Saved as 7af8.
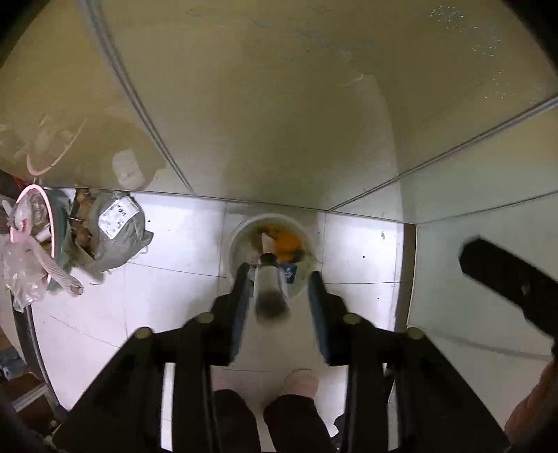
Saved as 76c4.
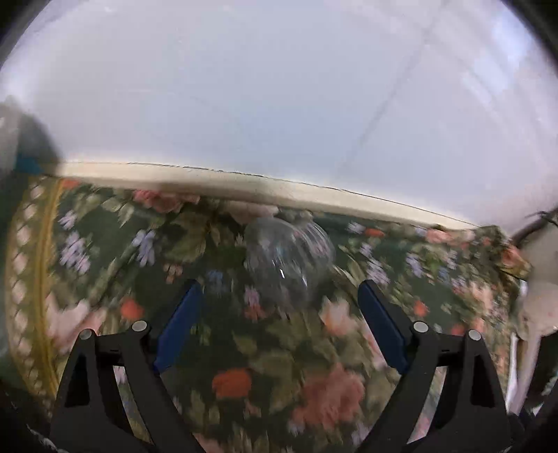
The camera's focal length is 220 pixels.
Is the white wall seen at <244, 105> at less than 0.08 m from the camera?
no
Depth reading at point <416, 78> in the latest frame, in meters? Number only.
0.099
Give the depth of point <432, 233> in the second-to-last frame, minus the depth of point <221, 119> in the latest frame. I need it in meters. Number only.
0.396
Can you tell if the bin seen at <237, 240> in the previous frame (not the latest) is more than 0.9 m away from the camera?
no
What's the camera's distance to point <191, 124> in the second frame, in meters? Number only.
0.137
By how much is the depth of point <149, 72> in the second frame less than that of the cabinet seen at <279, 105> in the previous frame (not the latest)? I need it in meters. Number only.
0.072
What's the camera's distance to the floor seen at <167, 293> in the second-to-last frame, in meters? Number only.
0.519
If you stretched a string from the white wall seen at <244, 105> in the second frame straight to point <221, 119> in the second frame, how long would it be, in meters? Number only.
0.020
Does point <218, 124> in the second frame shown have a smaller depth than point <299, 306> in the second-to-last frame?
yes
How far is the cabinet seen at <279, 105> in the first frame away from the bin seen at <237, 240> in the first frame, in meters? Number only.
0.322
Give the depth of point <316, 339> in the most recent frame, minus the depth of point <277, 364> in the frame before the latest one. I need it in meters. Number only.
-0.410
